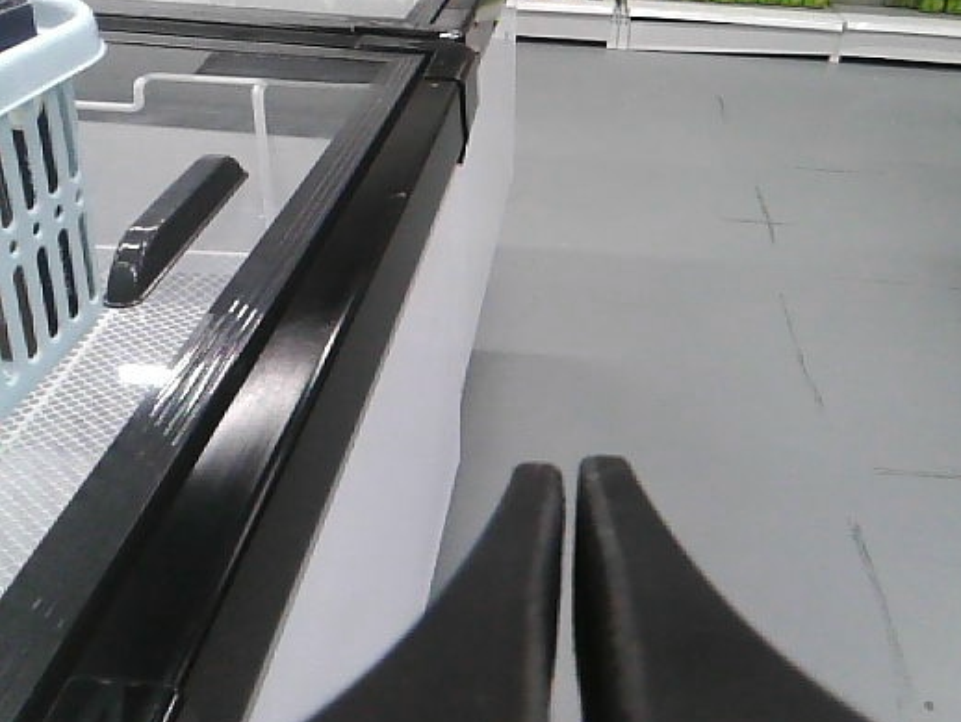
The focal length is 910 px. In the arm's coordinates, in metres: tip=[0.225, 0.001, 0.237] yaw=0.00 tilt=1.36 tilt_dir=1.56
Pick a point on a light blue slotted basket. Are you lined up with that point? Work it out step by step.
Light blue slotted basket: at (38, 166)
Spot straight below the gripper: below the image
Error right in the image: about -0.215 m
Error up in the image: about 0.276 m
Image right, in the arm's axes = (cos(yaw), sin(yaw)) = (cos(0.00), sin(0.00)) = (1.000, 0.000)
Image up, in the arm's axes = (-sin(yaw), cos(yaw)) = (0.000, 1.000)
Move = error right * image right + error up * image up = -0.215 * (1.000, 0.000) + 0.276 * (0.000, 1.000) = (-0.215, 0.276) m
Goal = tip + move = (0.225, 0.001) + (-0.215, 0.276) = (0.010, 0.277) m
Distance to move = sqrt((-0.215)^2 + 0.276^2) = 0.350 m
Lined up (within 0.02 m)? 0.350 >= 0.02, so no
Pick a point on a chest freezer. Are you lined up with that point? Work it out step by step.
Chest freezer: at (277, 351)
Spot straight below the gripper: below the image
Error right in the image: about -0.120 m
Error up in the image: about 0.269 m
Image right, in the arm's axes = (cos(yaw), sin(yaw)) = (cos(0.00), sin(0.00)) = (1.000, 0.000)
Image up, in the arm's axes = (-sin(yaw), cos(yaw)) = (0.000, 1.000)
Move = error right * image right + error up * image up = -0.120 * (1.000, 0.000) + 0.269 * (0.000, 1.000) = (-0.120, 0.269) m
Goal = tip + move = (0.225, 0.001) + (-0.120, 0.269) = (0.105, 0.270) m
Distance to move = sqrt((-0.120)^2 + 0.269^2) = 0.295 m
Lined up (within 0.02 m)? 0.295 >= 0.02, so no
